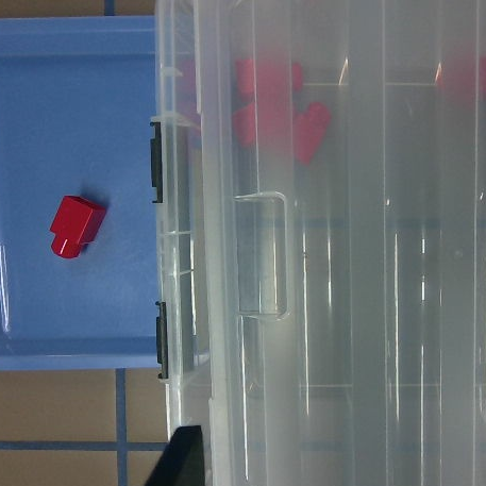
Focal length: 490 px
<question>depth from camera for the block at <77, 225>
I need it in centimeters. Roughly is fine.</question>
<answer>Around 46 cm.</answer>
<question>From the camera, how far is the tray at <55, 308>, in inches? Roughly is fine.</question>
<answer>20 in, roughly.</answer>
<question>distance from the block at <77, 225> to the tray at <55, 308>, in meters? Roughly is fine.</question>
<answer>About 0.10 m.</answer>
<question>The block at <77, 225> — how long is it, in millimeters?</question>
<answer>Roughly 60 mm at its longest.</answer>
